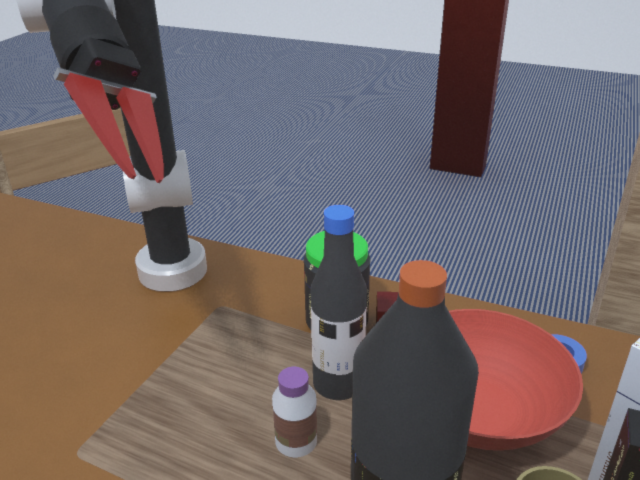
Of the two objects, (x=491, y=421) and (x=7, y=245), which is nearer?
(x=491, y=421)

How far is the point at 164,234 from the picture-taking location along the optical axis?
0.886 m

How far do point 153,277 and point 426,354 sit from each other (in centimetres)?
56.9

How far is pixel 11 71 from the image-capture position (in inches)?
186.60

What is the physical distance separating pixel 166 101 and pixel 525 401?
1.784ft

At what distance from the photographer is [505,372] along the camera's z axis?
0.759 metres

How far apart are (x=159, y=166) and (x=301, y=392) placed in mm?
262

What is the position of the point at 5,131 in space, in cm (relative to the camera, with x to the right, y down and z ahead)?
(-80.2, -27.7, 165.4)

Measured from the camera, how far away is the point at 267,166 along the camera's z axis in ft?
11.076

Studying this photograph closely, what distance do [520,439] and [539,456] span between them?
0.256 ft

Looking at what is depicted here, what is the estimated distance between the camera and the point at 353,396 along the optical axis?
468 mm

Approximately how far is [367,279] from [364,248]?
0.041 meters

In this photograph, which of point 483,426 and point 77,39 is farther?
point 483,426

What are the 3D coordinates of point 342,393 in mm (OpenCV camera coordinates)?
(25, 174, 735)

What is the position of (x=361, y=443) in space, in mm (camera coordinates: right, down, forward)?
(30, 148, 471)

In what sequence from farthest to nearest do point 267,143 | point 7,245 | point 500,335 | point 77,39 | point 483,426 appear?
point 267,143 > point 7,245 > point 500,335 > point 483,426 > point 77,39

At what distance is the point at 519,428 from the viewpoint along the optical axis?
2.282 feet

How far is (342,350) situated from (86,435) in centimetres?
29.2

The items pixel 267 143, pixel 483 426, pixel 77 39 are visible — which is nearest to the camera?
pixel 77 39

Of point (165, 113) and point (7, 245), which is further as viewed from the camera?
point (7, 245)

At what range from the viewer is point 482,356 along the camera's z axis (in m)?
0.773

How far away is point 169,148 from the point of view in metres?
0.820

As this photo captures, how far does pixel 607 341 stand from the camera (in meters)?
0.819
